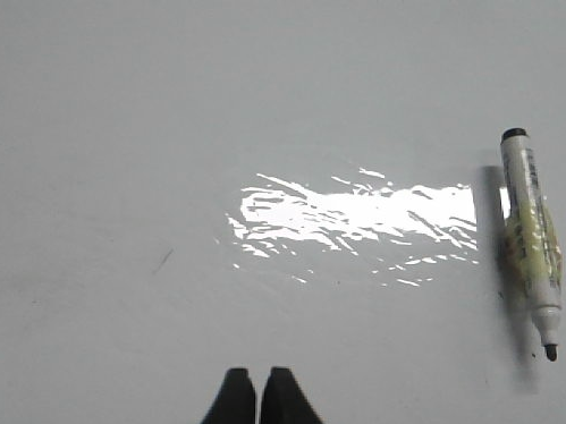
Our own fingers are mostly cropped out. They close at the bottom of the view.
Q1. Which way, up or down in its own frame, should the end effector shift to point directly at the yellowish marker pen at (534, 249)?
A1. Down

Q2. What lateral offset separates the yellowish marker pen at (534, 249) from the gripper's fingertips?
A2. Right 5.6 in

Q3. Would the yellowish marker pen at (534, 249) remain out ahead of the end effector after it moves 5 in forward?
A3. Yep

